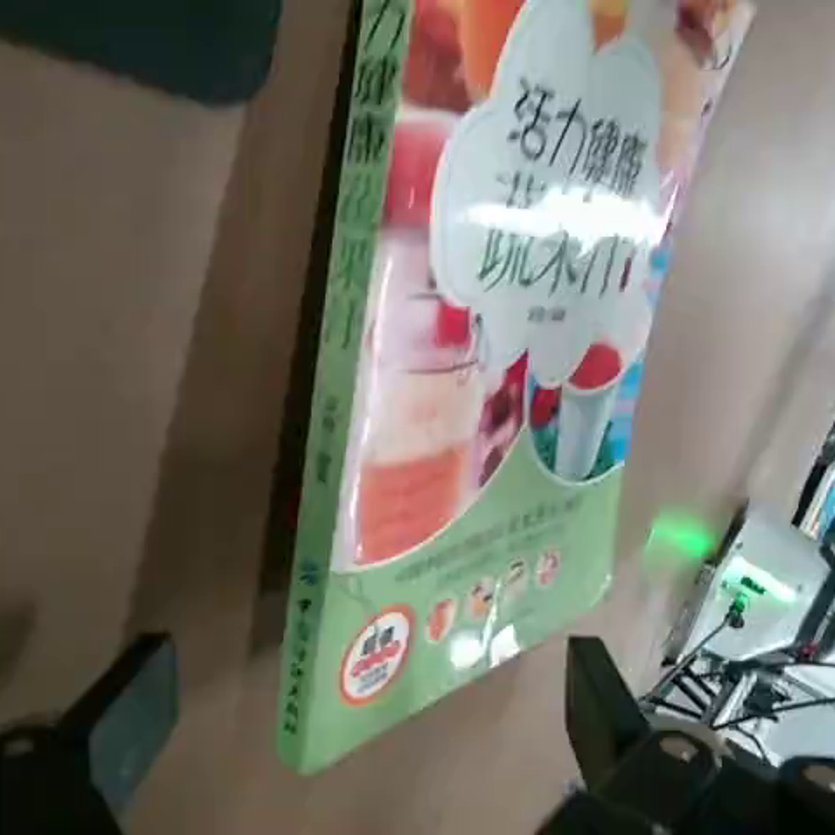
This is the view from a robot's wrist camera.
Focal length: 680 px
The side-to-side move that centers the gripper on the colourful cover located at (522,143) is 36 millimeters to the right.
The fingertips would come level with the colourful cover after a forward move of 31 millimeters.
In the wrist camera frame, the gripper points at the colourful cover by going up.
